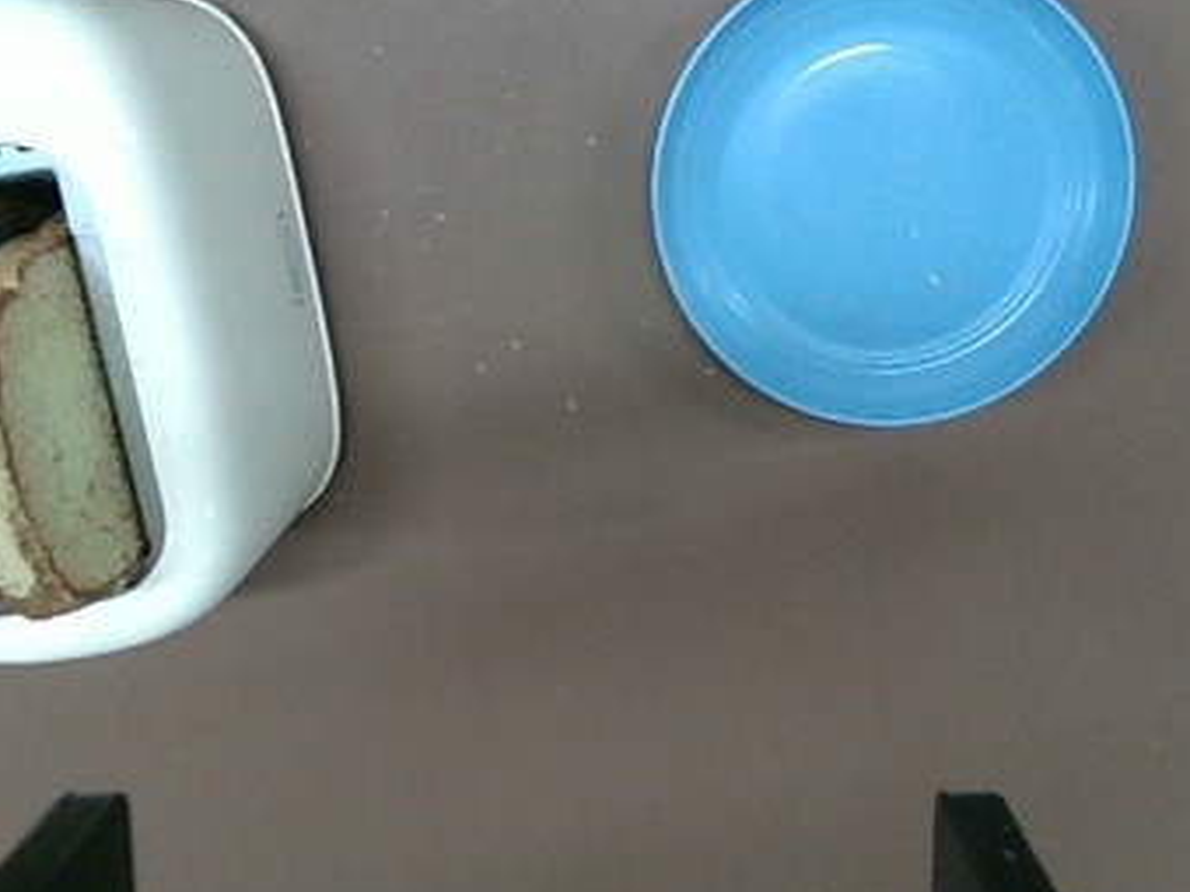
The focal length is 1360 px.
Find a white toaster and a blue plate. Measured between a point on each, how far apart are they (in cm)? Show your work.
White toaster: at (208, 295), depth ≈ 44.7 cm
Blue plate: at (894, 183), depth ≈ 57.3 cm
Difference in the image plane ≈ 25.6 cm
Depth difference = 57.3 - 44.7 = 12.6 cm
Total distance = √(difference in the image plane² + depth difference²) = √(25.6² + 12.6²) = 28.5 cm
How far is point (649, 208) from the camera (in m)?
0.583
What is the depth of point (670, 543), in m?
0.608
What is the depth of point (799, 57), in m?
0.564
